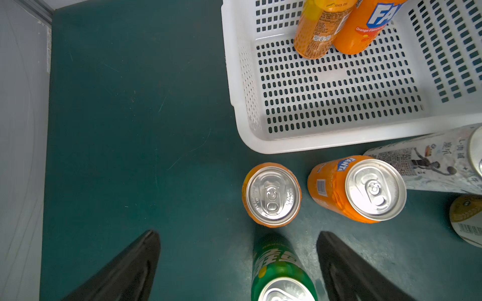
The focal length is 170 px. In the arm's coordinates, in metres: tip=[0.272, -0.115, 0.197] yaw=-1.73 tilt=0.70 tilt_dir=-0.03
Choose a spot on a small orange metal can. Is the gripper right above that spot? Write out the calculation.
Small orange metal can: pixel (272, 190)
Spot straight below the gripper: (246, 216)
Error right in the image: about 0.025 m
Error up in the image: about 0.024 m
Image right, in the arm's axes = (cos(yaw), sin(yaw)) = (cos(-1.73), sin(-1.73)) = (-0.159, -0.987)
Image up, in the arm's axes = (-sin(yaw), cos(yaw)) = (0.987, -0.159)
Move = error right * image right + error up * image up = 0.025 * (-0.159, -0.987) + 0.024 * (0.987, -0.159) = (0.020, -0.028) m
Target = tip + move = (0.272, -0.115) + (0.020, -0.028) = (0.292, -0.143) m
Length of the move = sqrt(0.020^2 + (-0.028)^2) = 0.034 m
Lined up (within 0.02 m)? 0.034 >= 0.02, so no
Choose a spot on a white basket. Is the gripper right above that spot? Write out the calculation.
White basket: pixel (405, 89)
Spot straight below the gripper: (246, 216)
Error right in the image: about 0.259 m
Error up in the image: about 0.174 m
Image right, in the arm's axes = (cos(yaw), sin(yaw)) = (cos(-1.73), sin(-1.73)) = (-0.159, -0.987)
Image up, in the arm's axes = (-sin(yaw), cos(yaw)) = (0.987, -0.159)
Move = error right * image right + error up * image up = 0.259 * (-0.159, -0.987) + 0.174 * (0.987, -0.159) = (0.131, -0.283) m
Target = tip + move = (0.272, -0.115) + (0.131, -0.283) = (0.403, -0.398) m
Length of the move = sqrt(0.131^2 + (-0.283)^2) = 0.312 m
Lined up (within 0.02 m)? 0.312 >= 0.02, so no
